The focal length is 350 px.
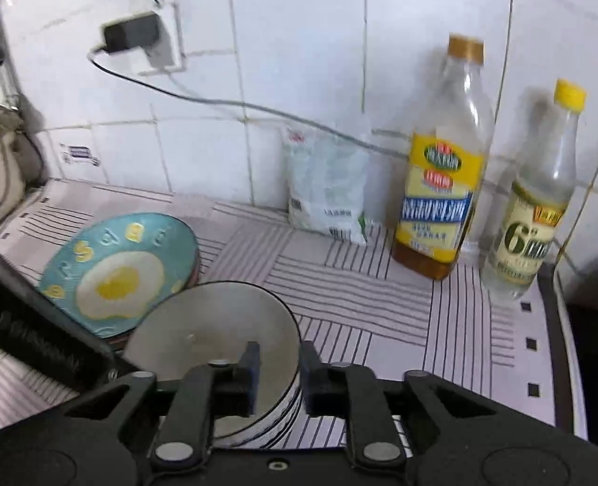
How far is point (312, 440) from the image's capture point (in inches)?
9.55

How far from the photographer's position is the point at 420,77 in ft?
1.08

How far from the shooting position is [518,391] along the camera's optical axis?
0.27 meters

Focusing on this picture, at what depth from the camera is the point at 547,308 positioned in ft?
1.12

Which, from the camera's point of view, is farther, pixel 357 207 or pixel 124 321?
pixel 357 207

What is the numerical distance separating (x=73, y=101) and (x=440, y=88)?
21.98 inches

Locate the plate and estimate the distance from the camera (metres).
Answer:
(118, 275), 0.357 metres

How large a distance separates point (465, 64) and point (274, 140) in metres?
0.26

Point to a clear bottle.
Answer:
(532, 228)

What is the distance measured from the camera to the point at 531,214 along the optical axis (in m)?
0.29

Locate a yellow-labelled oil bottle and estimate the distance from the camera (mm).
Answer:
[443, 190], 318 mm

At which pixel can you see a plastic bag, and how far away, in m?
(325, 190), 0.389 m

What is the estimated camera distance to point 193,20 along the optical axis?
0.35 meters

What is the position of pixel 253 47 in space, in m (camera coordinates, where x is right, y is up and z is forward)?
(-0.049, 0.231, 0.359)

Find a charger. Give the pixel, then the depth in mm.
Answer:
(132,35), 313 mm

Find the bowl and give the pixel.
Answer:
(212, 322)

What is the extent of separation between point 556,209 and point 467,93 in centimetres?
14.1

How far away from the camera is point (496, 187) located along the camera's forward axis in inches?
14.59

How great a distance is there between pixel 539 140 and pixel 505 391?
0.802 feet

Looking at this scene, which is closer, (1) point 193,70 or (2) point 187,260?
(2) point 187,260

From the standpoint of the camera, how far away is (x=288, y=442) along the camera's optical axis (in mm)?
241

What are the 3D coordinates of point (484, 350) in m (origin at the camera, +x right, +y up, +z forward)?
(0.190, -0.104, 0.305)

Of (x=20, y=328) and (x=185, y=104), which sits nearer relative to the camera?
(x=20, y=328)
